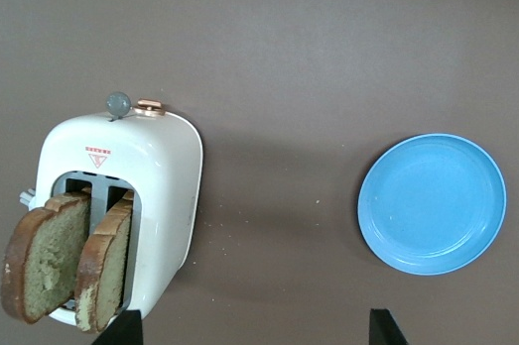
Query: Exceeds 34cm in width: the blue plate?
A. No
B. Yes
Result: A
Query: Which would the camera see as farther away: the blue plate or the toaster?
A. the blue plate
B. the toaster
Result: A
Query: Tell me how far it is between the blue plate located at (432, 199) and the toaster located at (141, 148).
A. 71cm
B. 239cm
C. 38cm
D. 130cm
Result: C
